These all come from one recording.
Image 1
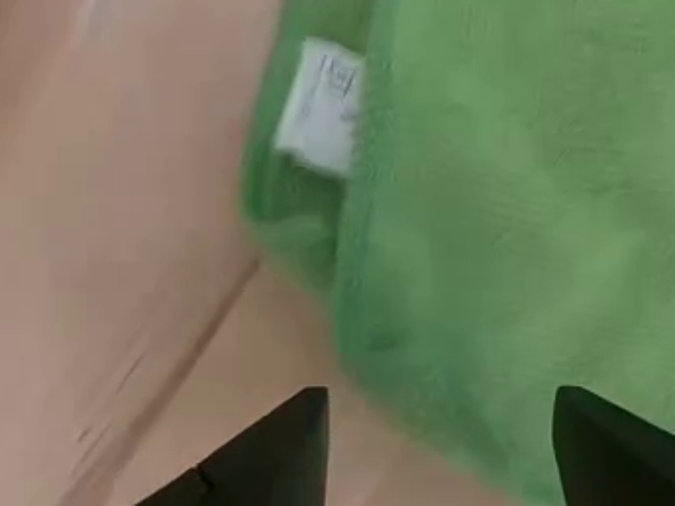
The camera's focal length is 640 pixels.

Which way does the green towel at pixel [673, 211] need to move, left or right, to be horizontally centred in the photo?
left

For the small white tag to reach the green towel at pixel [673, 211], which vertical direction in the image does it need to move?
down

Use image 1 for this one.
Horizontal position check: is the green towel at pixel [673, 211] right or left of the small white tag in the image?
right

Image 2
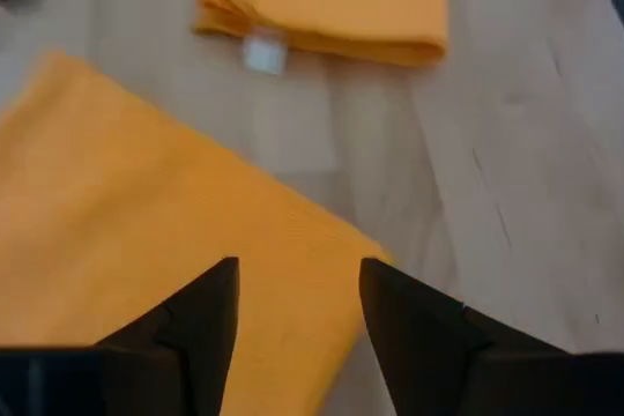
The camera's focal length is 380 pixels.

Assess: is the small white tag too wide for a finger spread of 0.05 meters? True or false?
false

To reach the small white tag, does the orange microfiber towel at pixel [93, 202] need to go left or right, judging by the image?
right

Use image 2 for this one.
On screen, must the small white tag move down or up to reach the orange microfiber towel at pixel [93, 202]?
down

